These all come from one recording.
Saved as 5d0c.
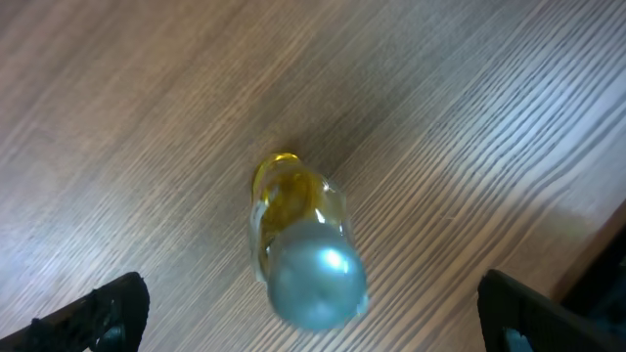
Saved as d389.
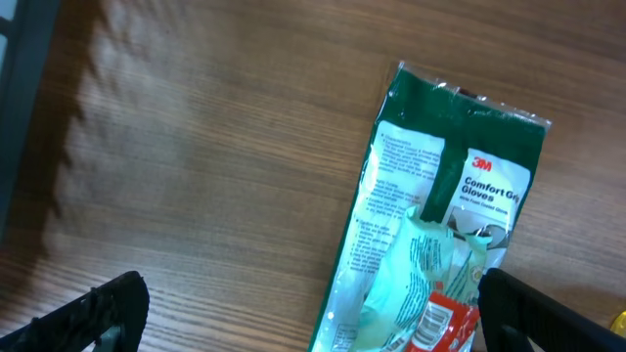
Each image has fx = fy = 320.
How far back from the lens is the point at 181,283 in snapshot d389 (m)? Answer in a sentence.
Relative to the camera, the point at 181,283 in snapshot d389 sits at a depth of 0.25 metres.

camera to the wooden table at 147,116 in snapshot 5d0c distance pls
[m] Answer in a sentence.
The range from the camera to the wooden table at 147,116 in snapshot 5d0c is 0.23 metres.

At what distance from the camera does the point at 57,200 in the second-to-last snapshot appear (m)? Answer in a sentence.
The depth of the point at 57,200 in the second-to-last snapshot is 0.23 metres.

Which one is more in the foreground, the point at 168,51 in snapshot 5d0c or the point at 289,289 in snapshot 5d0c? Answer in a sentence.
For the point at 168,51 in snapshot 5d0c versus the point at 289,289 in snapshot 5d0c, closer to the camera is the point at 289,289 in snapshot 5d0c.

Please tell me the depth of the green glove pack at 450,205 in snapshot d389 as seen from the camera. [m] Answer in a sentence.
Measured from the camera, the green glove pack at 450,205 in snapshot d389 is 0.24 metres away.

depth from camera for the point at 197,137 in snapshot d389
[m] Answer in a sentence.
The camera depth at the point at 197,137 in snapshot d389 is 0.24 metres.

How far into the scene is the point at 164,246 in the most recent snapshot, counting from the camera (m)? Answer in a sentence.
The point at 164,246 in the most recent snapshot lies at roughly 0.24 metres from the camera.

